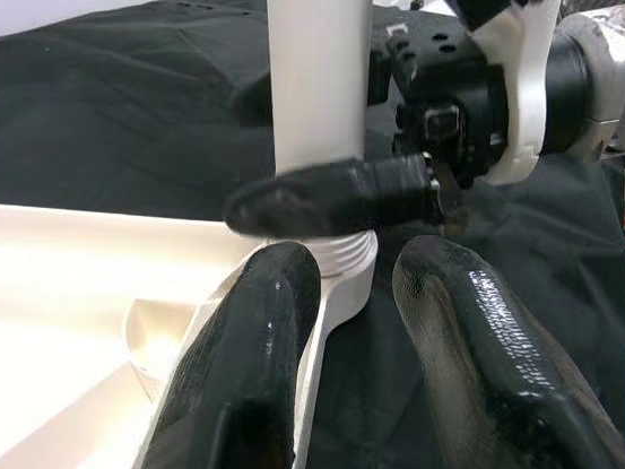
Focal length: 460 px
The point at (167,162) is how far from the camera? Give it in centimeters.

30.6 cm from the camera.

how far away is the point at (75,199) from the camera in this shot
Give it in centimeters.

The point at (75,199) sits about 27.4 cm away.

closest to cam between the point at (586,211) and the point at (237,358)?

The point at (237,358) is in front.

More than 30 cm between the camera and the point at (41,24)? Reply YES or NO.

YES

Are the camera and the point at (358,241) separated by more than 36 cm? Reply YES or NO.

NO

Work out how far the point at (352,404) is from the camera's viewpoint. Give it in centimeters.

About 17.6 cm from the camera.

